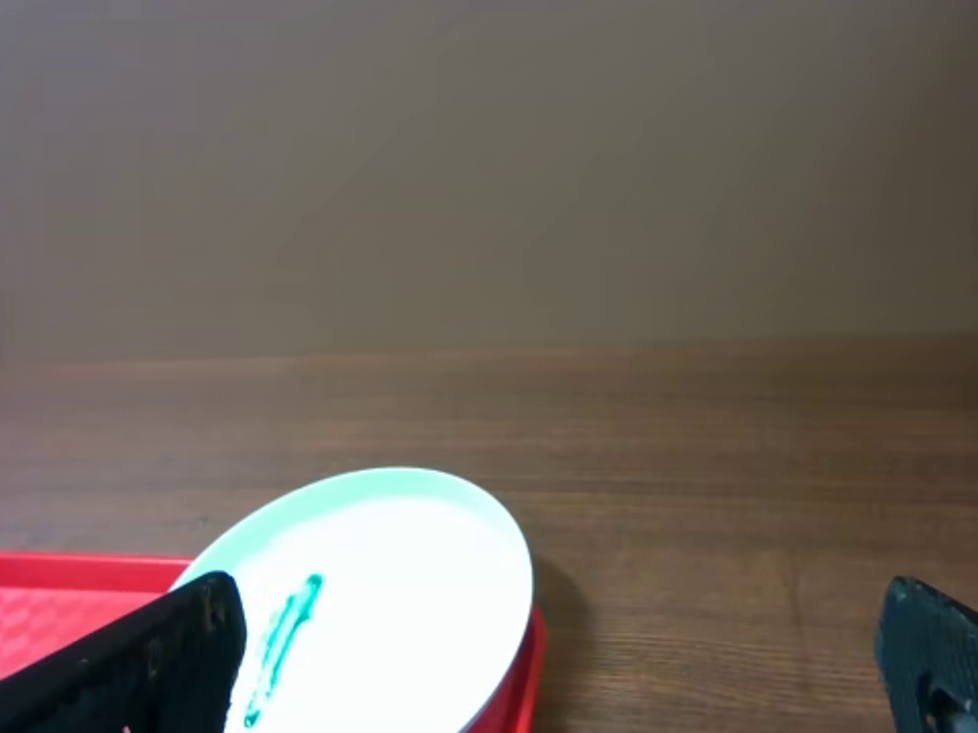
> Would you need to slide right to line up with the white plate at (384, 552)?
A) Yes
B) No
B) No
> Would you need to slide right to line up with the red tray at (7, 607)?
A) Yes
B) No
B) No
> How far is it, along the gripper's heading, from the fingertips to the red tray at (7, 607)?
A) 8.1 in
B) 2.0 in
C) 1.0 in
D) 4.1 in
A) 8.1 in
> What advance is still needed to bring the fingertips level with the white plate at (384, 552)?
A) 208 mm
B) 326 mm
A) 208 mm
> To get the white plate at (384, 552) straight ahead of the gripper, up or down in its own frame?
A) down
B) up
A) down
